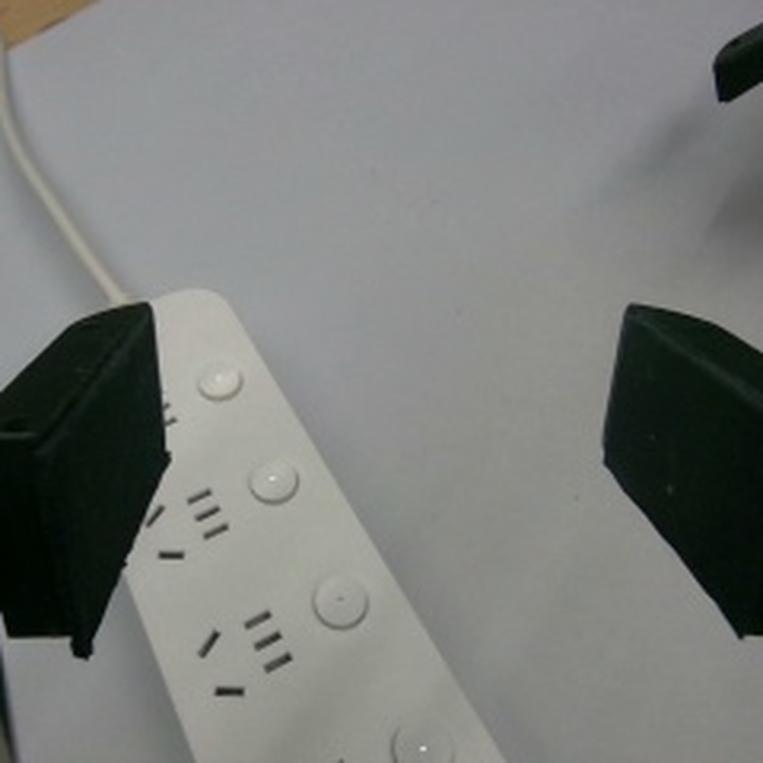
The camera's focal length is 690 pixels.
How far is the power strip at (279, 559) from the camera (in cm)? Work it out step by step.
Physical size ≈ 6.6 cm
Edges: (149, 638), (353, 515)
Apparent size = √((353 - 149)² + (638 - 515)²) = 238 px
Depth = focal length × physical size / apparent size = 690 × 6.6 / 238 = 19.1 cm
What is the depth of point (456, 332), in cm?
28.4
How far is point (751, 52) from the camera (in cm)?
28.0
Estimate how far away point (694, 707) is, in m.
0.201
